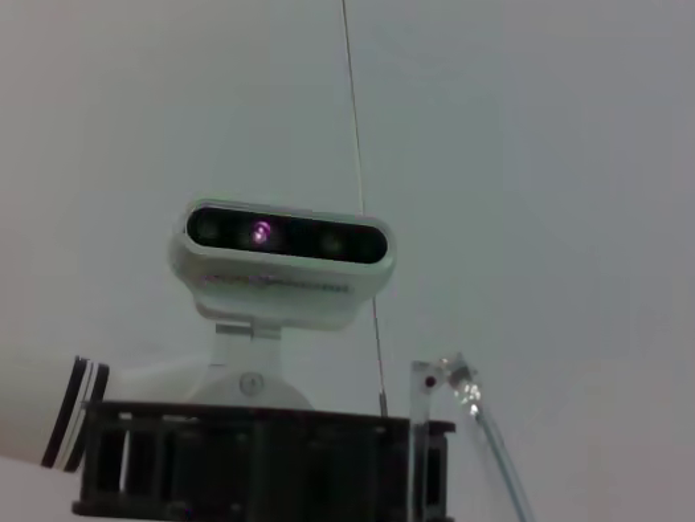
Prompt: What's the z-distance of the surface at [625, 15] from the camera? Write numbers in words.
Response: seventy-one centimetres

Prompt: What's the z-distance of the surface at [285, 77] from the camera? Write numbers in words.
Response: seventy centimetres

Prompt: What's the z-distance of the surface at [573, 363] from the camera? Write numbers in words.
Response: seventy-two centimetres

Prompt: What's the z-distance of the surface at [77, 155] from the camera? Write numbers in words.
Response: sixty-nine centimetres

Prompt: What's the z-distance of the surface at [572, 259] from the camera? Write numbers in words.
Response: seventy-two centimetres

